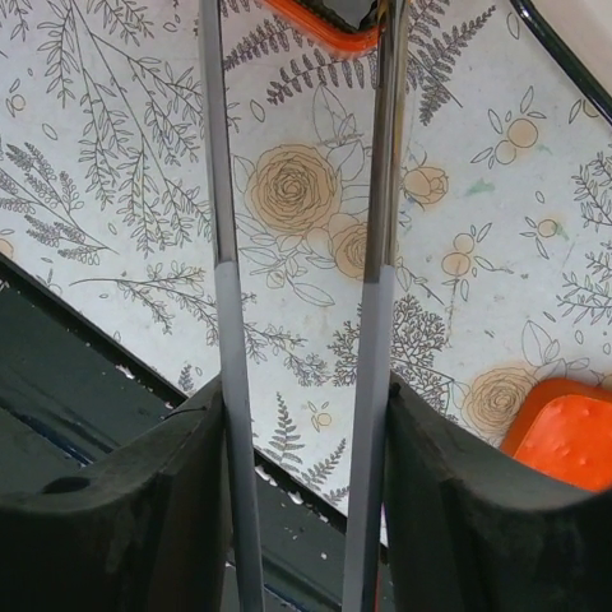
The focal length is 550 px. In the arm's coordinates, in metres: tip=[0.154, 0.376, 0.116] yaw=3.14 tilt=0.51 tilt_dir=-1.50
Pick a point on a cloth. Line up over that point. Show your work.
Cloth: pixel (301, 191)
Where the gripper would land: (321, 266)
Gap right in the picture: about -0.008 m
Gap up in the picture: about 0.034 m
Picture right, in the arm's axes = (cos(yaw), sin(yaw)) = (cos(3.14), sin(3.14)) = (-1.000, 0.002)
Picture up, in the arm's axes = (-sin(yaw), cos(yaw)) = (-0.002, -1.000)
Move = gap right * picture right + gap up * picture up = -0.008 * (-1.000, 0.002) + 0.034 * (-0.002, -1.000) = (0.008, -0.034) m
Goal = tip + move = (0.154, 0.376) + (0.008, -0.034) = (0.162, 0.342) m
Length of the move = sqrt(0.008^2 + (-0.034)^2) = 0.035 m
Lined up to begin with (within 0.02 m)? 0.035 >= 0.02, so no
